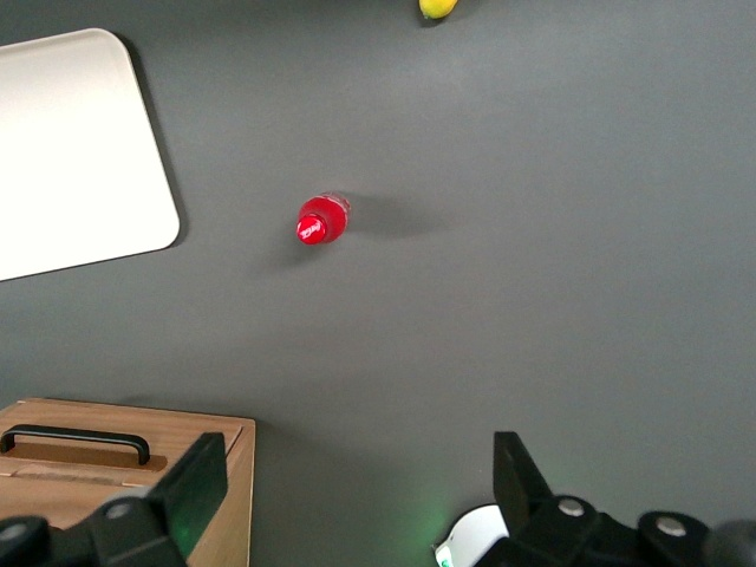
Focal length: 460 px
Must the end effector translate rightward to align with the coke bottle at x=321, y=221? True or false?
False.

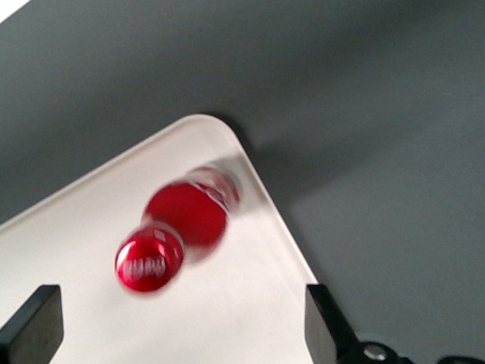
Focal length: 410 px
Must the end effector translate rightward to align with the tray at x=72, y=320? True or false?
False.

